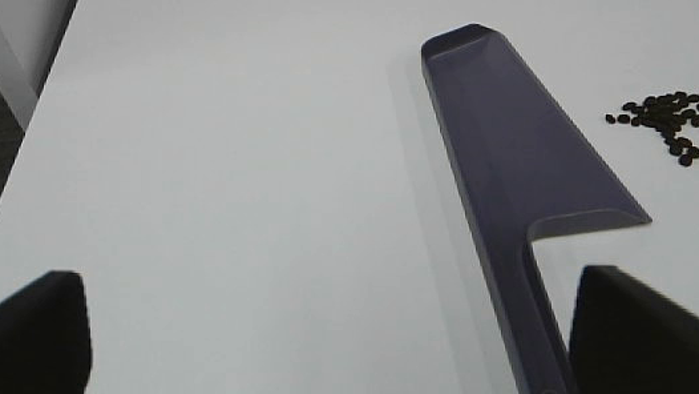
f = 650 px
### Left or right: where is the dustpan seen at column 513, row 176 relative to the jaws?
right

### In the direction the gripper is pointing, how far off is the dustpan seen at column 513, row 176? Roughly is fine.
about 0.33 m

